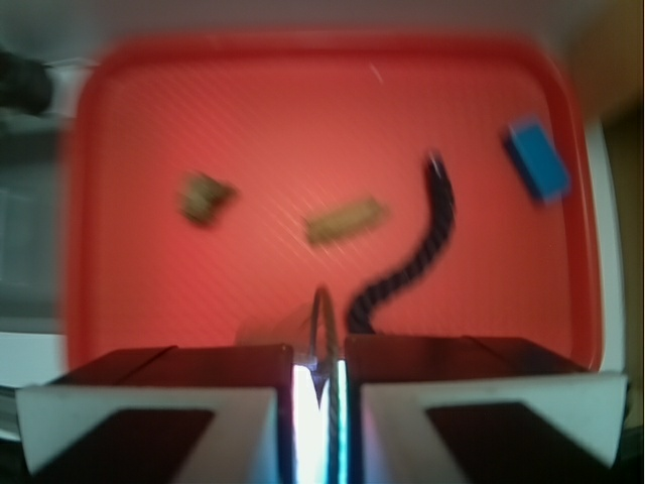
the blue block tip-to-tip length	2.7in
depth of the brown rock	9.5in
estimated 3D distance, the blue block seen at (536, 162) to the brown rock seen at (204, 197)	10.3in
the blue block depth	10.1in
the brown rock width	1.2in
